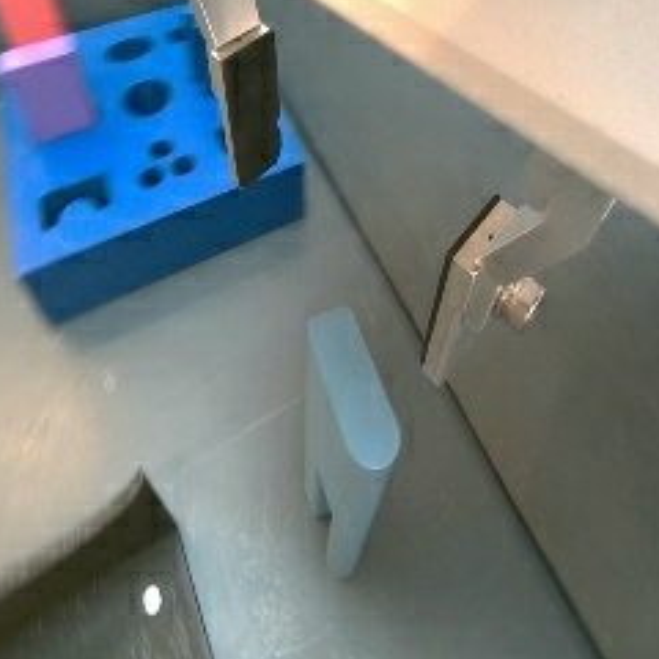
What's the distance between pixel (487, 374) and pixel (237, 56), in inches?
~9.9 in
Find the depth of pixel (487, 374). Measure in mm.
308 mm, roughly.
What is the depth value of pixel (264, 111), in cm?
The camera is 12.4 cm from pixel (264, 111).
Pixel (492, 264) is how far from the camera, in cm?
It's about 10.0 cm away.
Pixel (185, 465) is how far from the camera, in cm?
The camera is 29.7 cm from pixel (185, 465).
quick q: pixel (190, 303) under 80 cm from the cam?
yes
